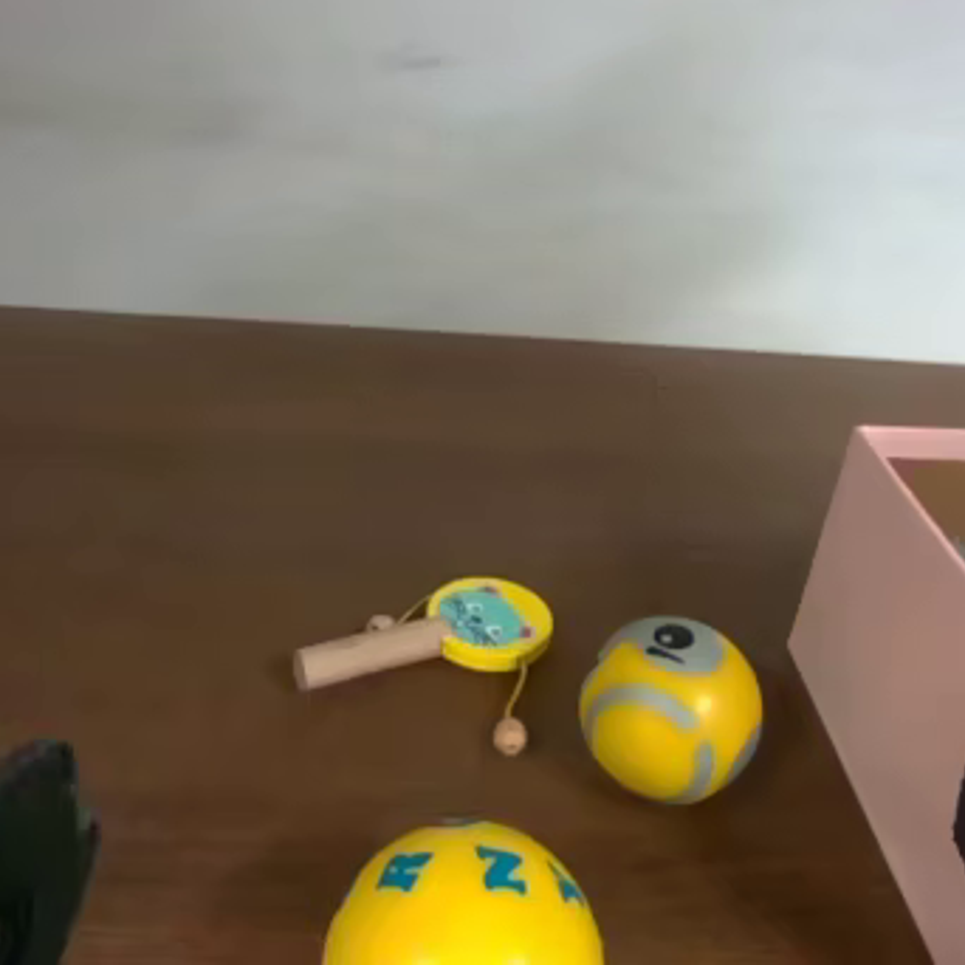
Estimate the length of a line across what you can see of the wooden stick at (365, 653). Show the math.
True size: about 5.9 cm
Edges: (294, 671), (450, 632)
Size in pixels = sqrt((450 - 294)^2 + (671 - 632)^2) = 161 px
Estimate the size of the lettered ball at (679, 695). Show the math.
True size: about 5.6 cm
Edges: (632, 791), (713, 629)
Size in pixels = sqrt((713 - 632)^2 + (791 - 629)^2) = 181 px
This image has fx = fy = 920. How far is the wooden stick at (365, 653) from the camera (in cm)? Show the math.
Distance from the camera = focal length * true size / size in pixels = 920 * 5.9 / 161 = 33.7 cm
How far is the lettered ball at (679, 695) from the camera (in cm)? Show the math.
Distance from the camera = focal length * true size / size in pixels = 920 * 5.6 / 181 = 28.5 cm
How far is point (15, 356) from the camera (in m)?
0.528
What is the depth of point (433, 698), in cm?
33.3
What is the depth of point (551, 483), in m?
0.464
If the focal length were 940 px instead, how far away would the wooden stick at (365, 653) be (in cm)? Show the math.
Distance from the camera = focal length * true size / size in pixels = 940 * 5.9 / 161 = 34.4 cm
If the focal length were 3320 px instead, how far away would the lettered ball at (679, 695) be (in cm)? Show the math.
Distance from the camera = focal length * true size / size in pixels = 3320 * 5.6 / 181 = 102.7 cm
